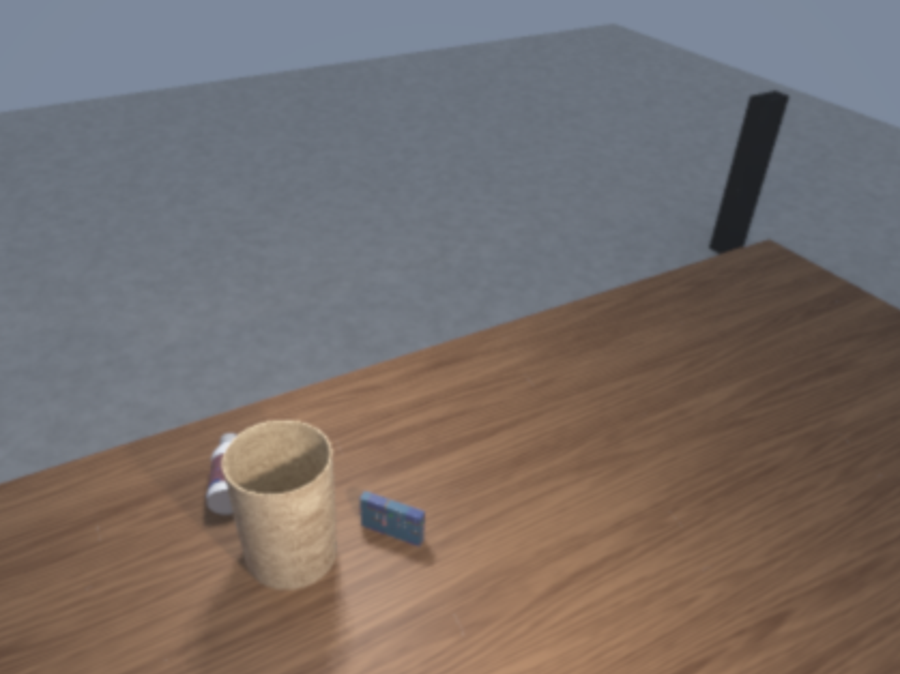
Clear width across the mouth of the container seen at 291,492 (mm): 125
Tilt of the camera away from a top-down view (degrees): 55
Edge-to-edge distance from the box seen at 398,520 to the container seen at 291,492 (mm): 38
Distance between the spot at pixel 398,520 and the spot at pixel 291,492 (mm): 200
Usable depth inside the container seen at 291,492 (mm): 174
